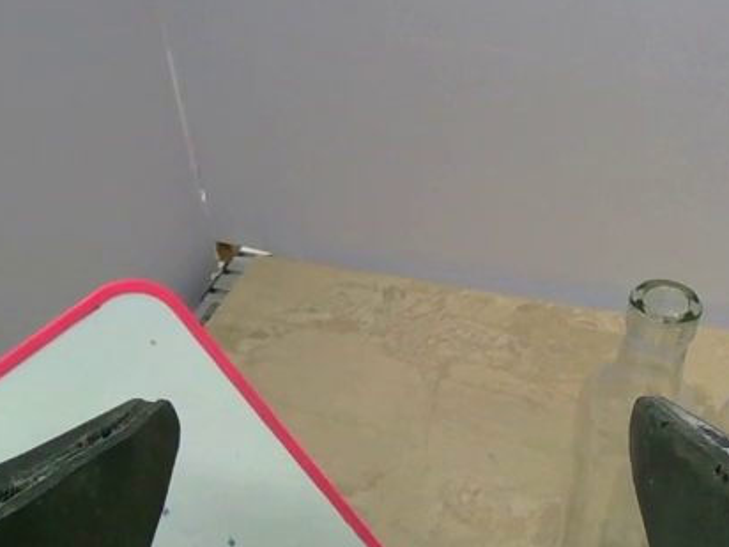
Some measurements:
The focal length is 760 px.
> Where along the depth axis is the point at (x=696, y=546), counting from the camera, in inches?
4.1 in
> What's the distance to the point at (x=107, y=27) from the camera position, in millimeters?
602 mm
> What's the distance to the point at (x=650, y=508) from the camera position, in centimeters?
12.7 cm
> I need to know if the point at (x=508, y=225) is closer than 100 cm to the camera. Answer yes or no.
yes
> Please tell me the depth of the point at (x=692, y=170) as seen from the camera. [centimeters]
57.5 cm
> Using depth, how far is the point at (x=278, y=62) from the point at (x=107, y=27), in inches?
5.3 in
